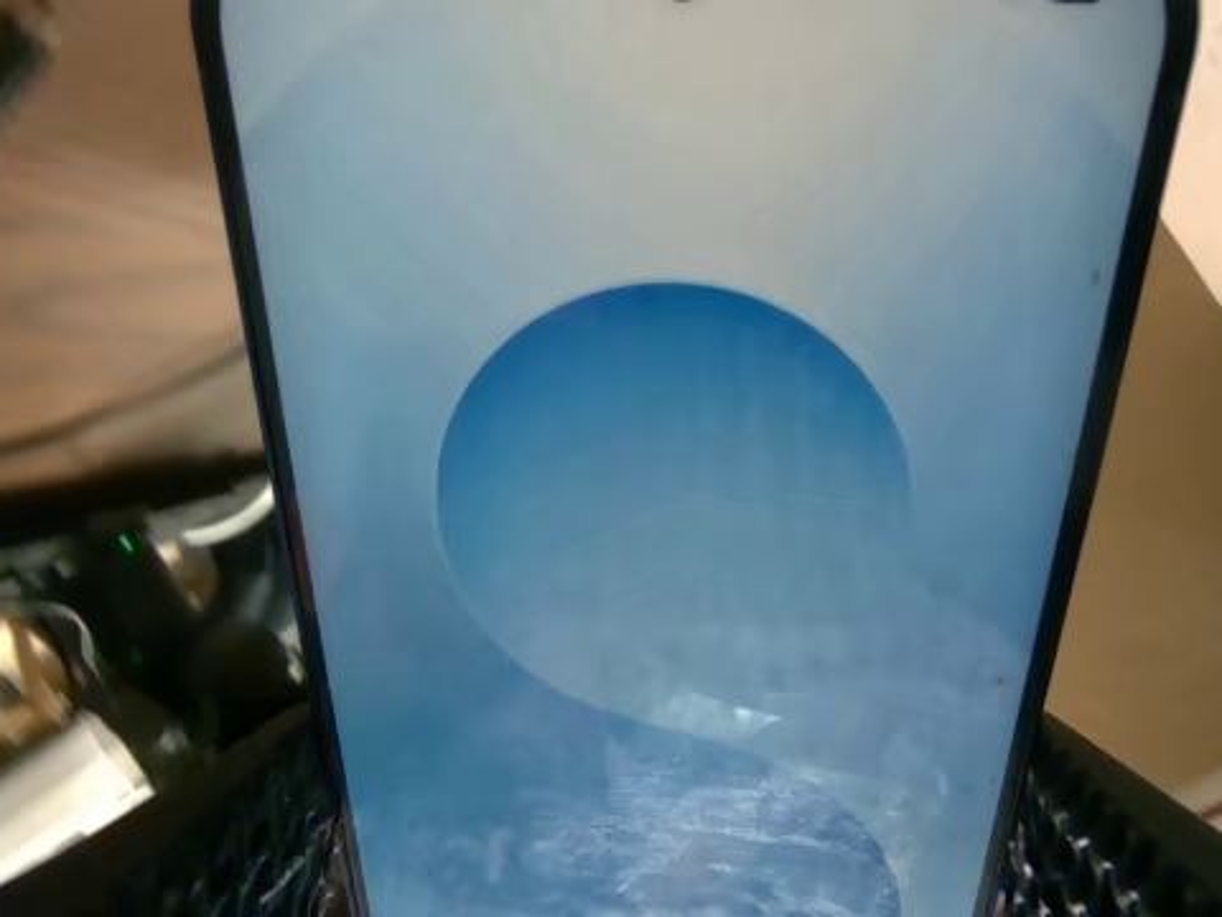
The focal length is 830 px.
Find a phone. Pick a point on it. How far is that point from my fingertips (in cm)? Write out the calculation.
Where the fingertips would meet: at (669, 752), depth ≈ 9.5 cm
Phone: at (691, 258), depth ≈ 6.9 cm
Ahead = object depth − fingertip depth = 6.9 − 9.5 = -2.6 cm
Right of the fingertips ≈ 0.2 cm
Down from the fingertips ≈ -5.0 cm
Distance = √(ahead² + right² + down²) = √((-2.6)² + 0.2² + (-5.0)²) = 5.6 cm
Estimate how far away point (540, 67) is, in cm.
6.4
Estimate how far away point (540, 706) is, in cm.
8.5
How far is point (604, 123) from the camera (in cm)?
6.5
